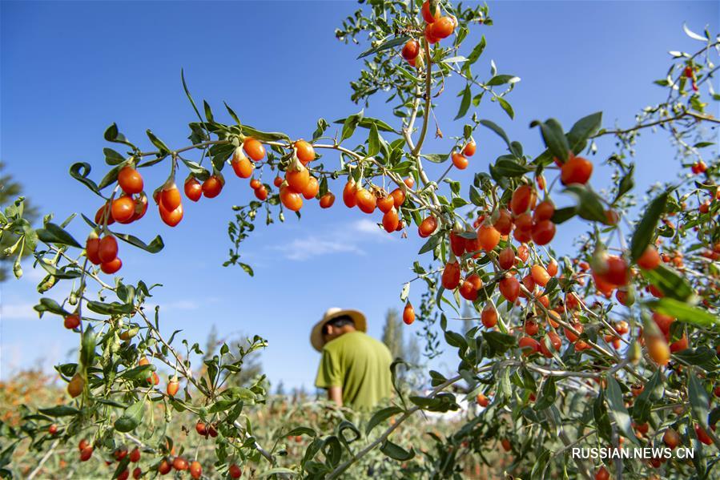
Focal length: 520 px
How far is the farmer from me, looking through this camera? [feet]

9 feet

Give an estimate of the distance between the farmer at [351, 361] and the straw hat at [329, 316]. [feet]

2 feet

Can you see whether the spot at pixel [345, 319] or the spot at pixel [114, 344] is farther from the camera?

the spot at pixel [345, 319]

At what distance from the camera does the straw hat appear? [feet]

11 feet

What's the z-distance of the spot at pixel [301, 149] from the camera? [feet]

3 feet

